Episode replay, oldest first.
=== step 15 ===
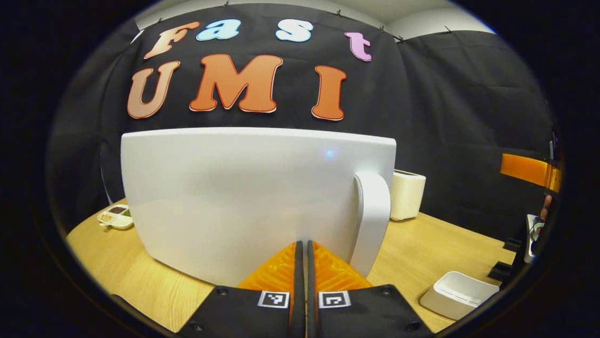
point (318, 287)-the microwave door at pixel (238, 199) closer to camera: point (318, 287)
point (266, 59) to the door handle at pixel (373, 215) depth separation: 476 mm
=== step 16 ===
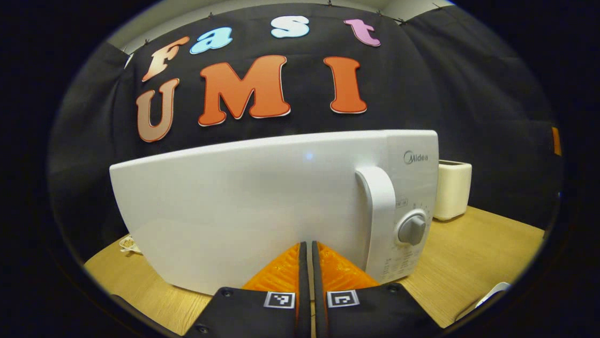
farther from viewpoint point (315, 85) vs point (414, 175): point (315, 85)
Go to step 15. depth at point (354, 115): 750 mm
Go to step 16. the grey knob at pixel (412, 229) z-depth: 146 mm
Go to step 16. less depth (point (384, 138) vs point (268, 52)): point (384, 138)
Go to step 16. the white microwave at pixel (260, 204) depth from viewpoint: 143 mm
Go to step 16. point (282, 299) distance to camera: 63 mm
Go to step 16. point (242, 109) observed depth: 577 mm
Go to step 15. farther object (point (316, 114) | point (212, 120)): point (316, 114)
